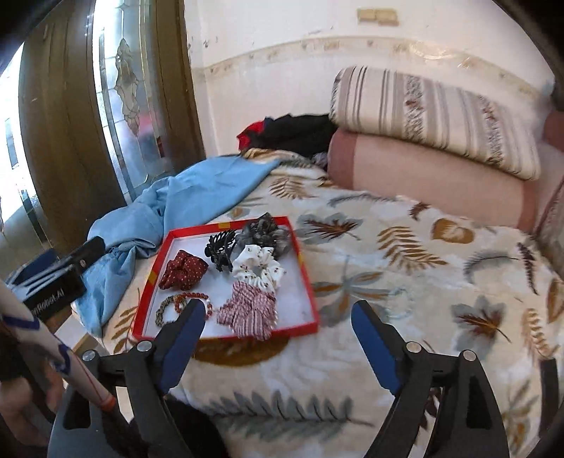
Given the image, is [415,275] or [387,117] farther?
[387,117]

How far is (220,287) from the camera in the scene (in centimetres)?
33.5

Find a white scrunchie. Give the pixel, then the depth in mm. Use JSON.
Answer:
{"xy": [257, 270], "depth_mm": 327}

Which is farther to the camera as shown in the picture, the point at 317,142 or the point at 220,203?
the point at 317,142

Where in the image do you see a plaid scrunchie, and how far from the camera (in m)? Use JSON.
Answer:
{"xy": [249, 312], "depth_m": 0.249}

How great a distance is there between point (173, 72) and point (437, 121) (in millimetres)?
1281

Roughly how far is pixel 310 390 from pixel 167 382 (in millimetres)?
200

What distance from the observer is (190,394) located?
20.8cm

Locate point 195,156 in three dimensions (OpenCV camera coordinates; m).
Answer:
(-0.512, -0.536, 1.192)

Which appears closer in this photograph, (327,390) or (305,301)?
(327,390)

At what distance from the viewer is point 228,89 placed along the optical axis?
97.7 centimetres

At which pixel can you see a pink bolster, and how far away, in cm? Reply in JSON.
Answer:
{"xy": [423, 180], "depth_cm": 52.3}

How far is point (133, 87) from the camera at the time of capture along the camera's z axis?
2.258 ft

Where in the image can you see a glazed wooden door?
(106, 106)

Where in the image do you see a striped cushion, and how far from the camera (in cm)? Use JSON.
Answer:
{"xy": [434, 116], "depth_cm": 41.6}

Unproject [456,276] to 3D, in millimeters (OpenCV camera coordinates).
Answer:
(339, 63, 306)

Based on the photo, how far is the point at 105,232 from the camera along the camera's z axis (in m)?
0.446

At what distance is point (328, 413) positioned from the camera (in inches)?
7.05

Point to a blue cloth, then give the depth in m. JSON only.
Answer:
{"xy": [183, 204], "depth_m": 0.552}

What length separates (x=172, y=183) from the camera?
64.2 centimetres

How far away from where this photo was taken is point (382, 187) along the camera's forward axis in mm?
605

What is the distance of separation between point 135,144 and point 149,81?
36.6cm

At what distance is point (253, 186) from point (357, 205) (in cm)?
30.9
